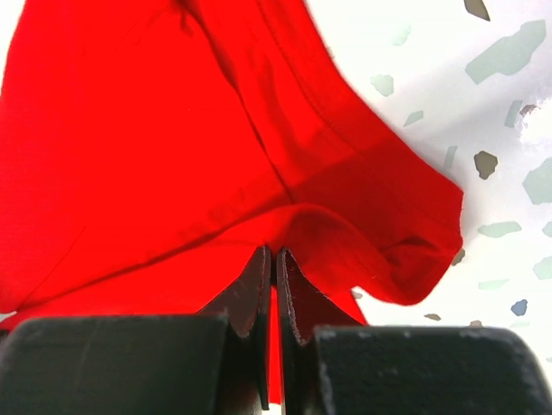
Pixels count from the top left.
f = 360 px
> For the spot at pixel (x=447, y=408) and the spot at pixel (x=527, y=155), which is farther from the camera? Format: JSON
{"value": "spot at pixel (x=527, y=155)"}
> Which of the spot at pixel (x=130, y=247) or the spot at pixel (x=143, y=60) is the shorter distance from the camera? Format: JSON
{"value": "spot at pixel (x=143, y=60)"}
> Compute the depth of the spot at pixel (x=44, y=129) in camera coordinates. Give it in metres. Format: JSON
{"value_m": 0.259}
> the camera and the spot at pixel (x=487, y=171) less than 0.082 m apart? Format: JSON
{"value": false}
